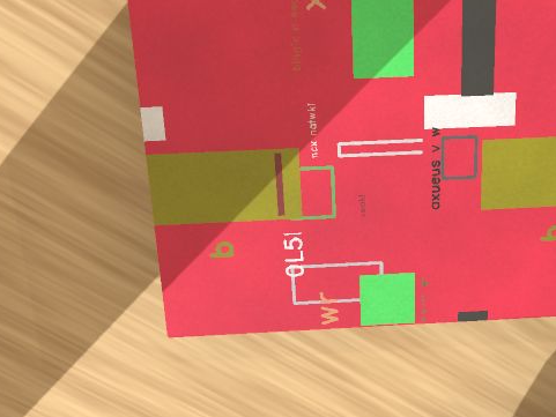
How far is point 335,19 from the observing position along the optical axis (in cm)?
16.7

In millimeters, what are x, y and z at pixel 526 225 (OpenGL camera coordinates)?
(68, -5, -181)

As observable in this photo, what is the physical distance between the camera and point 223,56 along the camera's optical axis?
171 mm

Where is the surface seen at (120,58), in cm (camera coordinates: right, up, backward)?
(-4.4, 4.3, -19.8)

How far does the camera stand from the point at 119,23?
0.195m

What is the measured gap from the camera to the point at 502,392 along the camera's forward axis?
0.225 metres

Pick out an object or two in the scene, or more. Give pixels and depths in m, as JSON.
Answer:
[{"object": "book", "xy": [483, 116], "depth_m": 0.172}]

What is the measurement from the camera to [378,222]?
0.182 m

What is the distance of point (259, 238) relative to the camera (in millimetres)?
185

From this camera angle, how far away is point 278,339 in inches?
8.76

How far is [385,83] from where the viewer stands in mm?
171
